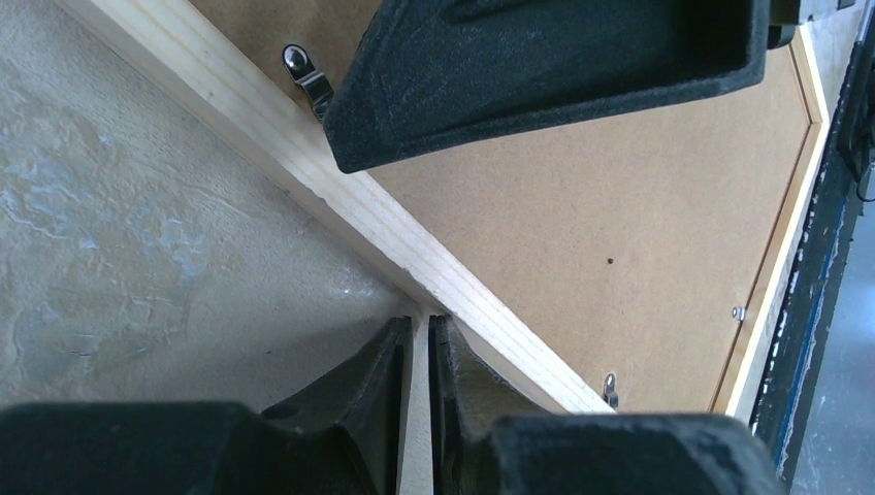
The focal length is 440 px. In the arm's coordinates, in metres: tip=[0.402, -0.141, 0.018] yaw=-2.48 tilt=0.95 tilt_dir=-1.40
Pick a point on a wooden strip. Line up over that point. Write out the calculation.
Wooden strip: pixel (156, 31)
Where the gripper would land: (413, 324)
Gap right in the picture ≈ -0.075 m
Gap up in the picture ≈ 0.072 m
Picture right, in the arm's axes = (cos(yaw), sin(yaw)) = (cos(-2.48), sin(-2.48)) = (-0.789, -0.614)
Picture up, in the arm's axes = (-sin(yaw), cos(yaw)) = (0.614, -0.789)
Move = gap right × picture right + gap up × picture up = -0.075 × (-0.789, -0.614) + 0.072 × (0.614, -0.789) = (0.103, -0.011) m
Goal = tip + move = (0.402, -0.141) + (0.103, -0.011) = (0.505, -0.152) m
Distance to move = √(0.103² + (-0.011)²) = 0.104 m
Lined up before the move (within 0.02 m)? 0.104 ≥ 0.02, so no
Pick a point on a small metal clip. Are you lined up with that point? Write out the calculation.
Small metal clip: pixel (308, 76)
Where the gripper would land: (413, 324)
Gap right in the picture ≈ -0.040 m
Gap up in the picture ≈ 0.072 m
Picture right, in the arm's axes = (cos(yaw), sin(yaw)) = (cos(-2.48), sin(-2.48)) = (-0.789, -0.614)
Picture up, in the arm's axes = (-sin(yaw), cos(yaw)) = (0.614, -0.789)
Move = gap right × picture right + gap up × picture up = -0.040 × (-0.789, -0.614) + 0.072 × (0.614, -0.789) = (0.076, -0.032) m
Goal = tip + move = (0.402, -0.141) + (0.076, -0.032) = (0.478, -0.173) m
Distance to move = √(0.076² + (-0.032)²) = 0.082 m
Lined up (within 0.02 m)? 0.082 ≥ 0.02, so no
